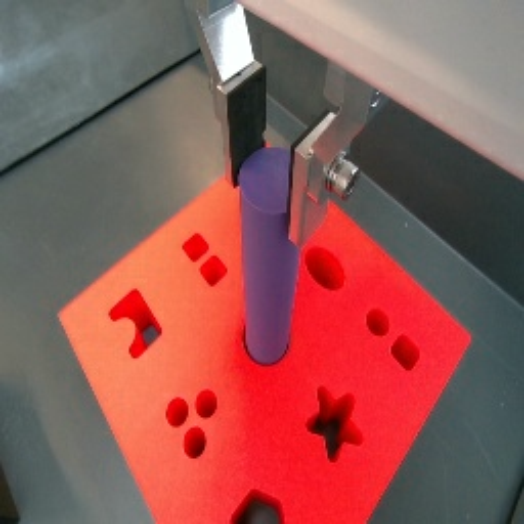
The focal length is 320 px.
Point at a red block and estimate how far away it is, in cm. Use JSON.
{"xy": [205, 432], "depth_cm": 21.1}
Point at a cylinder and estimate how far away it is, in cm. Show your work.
Position in the image: (271, 260)
Endpoints: (242, 256), (297, 254)
Span in the image = √((297 - 242)² + (256 - 254)²) = 55 px
True span ≈ 2.9 cm
Distance from the camera = focal length × true span / span in the image = 320 × 2.9 / 55 = 16.9 cm
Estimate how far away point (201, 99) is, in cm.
45.2
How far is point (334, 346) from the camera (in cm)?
23.8
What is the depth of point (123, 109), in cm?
44.2
